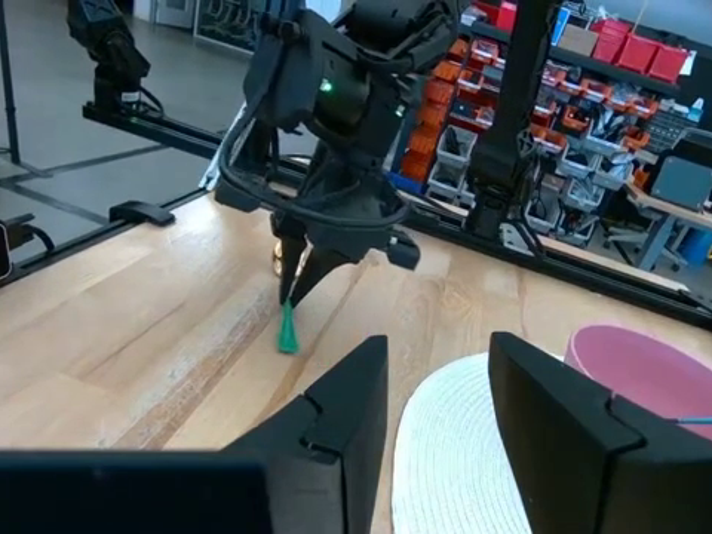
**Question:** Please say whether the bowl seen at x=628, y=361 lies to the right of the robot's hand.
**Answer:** yes

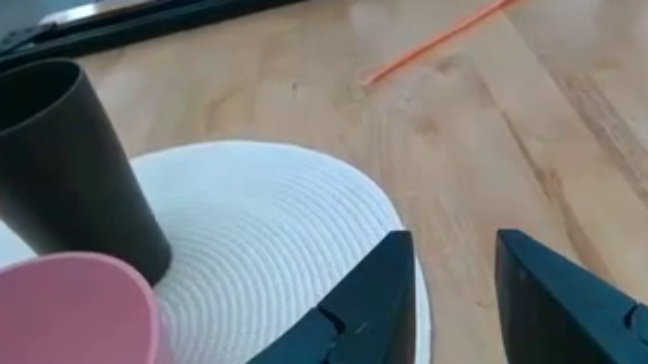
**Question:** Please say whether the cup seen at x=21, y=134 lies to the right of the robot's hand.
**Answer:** no

